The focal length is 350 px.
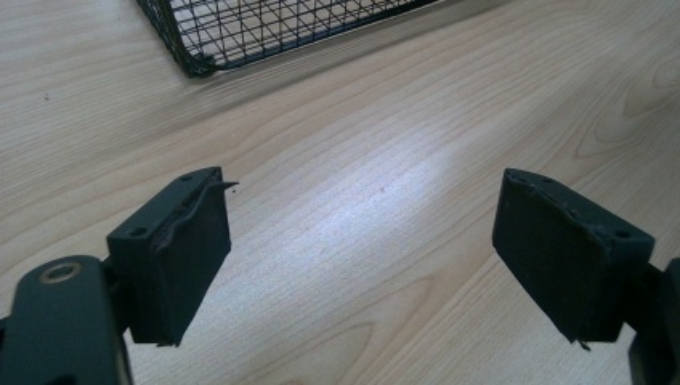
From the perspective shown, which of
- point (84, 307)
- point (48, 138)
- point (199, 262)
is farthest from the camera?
point (48, 138)

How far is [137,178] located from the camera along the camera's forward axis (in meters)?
0.18

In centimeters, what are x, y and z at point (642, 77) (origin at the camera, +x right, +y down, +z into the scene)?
(24.8, -9.4, 28.3)

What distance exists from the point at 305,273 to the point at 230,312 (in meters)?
0.04

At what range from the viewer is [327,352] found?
0.15 m

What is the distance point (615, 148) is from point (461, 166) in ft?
0.39

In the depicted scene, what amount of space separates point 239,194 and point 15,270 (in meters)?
0.10

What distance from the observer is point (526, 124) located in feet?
0.79

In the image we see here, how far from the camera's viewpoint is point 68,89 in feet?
0.68

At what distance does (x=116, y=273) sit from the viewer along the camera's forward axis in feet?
0.23

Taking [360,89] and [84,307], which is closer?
[84,307]

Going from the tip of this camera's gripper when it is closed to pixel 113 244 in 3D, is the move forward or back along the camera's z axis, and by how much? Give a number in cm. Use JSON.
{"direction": "back", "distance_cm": 3.8}

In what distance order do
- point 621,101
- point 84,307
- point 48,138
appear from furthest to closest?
1. point 621,101
2. point 48,138
3. point 84,307

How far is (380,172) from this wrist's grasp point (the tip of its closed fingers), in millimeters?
99

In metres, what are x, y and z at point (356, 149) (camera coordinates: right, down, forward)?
(0.010, -0.026, 0.211)

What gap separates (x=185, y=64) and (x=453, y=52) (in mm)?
194

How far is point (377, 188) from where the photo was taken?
19.9cm

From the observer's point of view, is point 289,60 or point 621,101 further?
point 621,101

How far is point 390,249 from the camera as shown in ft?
0.59

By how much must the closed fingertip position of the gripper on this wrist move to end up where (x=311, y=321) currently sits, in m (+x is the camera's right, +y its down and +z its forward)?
(-0.018, 0.064, 0.052)

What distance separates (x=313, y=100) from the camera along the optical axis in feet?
0.74

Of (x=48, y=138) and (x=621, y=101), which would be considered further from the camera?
(x=621, y=101)

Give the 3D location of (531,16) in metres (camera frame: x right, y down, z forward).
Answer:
(0.172, -0.158, 0.310)

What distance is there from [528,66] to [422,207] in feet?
0.55

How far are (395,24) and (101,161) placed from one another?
228mm

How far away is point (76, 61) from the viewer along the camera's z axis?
0.22m

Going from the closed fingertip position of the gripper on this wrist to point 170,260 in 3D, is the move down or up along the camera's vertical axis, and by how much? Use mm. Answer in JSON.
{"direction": "down", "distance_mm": 19}
